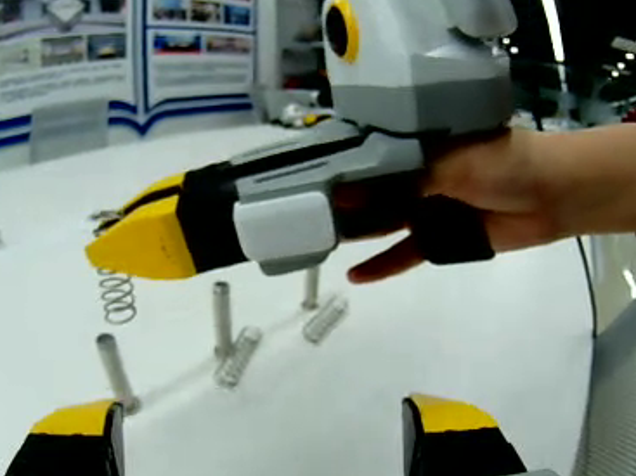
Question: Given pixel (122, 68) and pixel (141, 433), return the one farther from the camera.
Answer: pixel (122, 68)

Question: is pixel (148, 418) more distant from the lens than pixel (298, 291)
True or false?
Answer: false

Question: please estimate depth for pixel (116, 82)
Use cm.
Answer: approx. 188.0 cm

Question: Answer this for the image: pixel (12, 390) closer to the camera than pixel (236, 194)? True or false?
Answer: false

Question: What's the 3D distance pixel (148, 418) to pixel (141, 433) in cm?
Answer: approx. 1.3 cm

